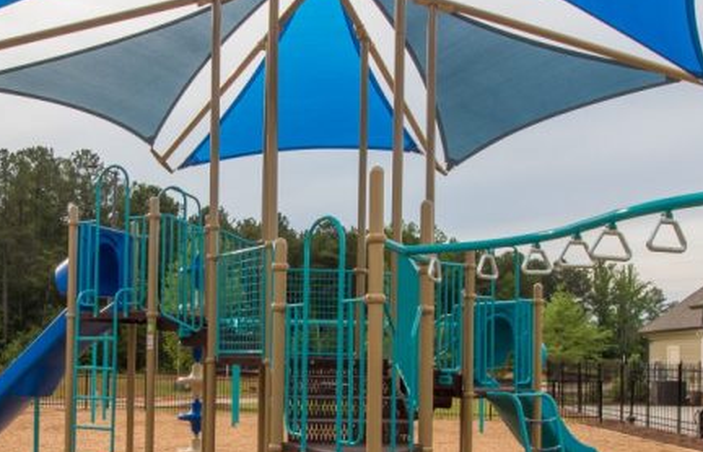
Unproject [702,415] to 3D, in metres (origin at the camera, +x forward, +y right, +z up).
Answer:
(16.15, 6.95, -3.89)

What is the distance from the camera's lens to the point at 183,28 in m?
9.24

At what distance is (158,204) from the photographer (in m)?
7.83

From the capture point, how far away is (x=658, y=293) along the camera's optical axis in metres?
70.5

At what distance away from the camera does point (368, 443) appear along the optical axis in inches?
181

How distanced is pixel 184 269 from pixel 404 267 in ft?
8.59

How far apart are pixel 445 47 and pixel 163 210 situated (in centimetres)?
380

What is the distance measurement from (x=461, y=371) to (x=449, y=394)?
485mm

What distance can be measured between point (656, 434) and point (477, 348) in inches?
390

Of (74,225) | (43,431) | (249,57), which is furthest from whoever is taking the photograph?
(43,431)

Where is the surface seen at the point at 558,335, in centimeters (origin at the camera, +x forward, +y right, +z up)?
(3709, 950, -529)

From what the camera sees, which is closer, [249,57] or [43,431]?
[249,57]

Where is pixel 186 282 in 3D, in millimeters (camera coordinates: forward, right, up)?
(8043, -1789, -611)

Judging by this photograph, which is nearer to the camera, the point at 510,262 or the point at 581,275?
the point at 510,262

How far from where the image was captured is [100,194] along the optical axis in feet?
27.4

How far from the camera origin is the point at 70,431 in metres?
7.69

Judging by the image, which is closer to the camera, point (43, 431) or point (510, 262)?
point (510, 262)

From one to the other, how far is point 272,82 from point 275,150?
58 centimetres

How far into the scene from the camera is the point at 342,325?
526 centimetres

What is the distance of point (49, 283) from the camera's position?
47495mm

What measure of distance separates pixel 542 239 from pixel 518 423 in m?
4.64

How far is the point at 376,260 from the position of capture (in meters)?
4.73

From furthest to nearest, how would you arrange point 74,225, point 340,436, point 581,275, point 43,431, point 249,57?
point 581,275
point 43,431
point 249,57
point 74,225
point 340,436
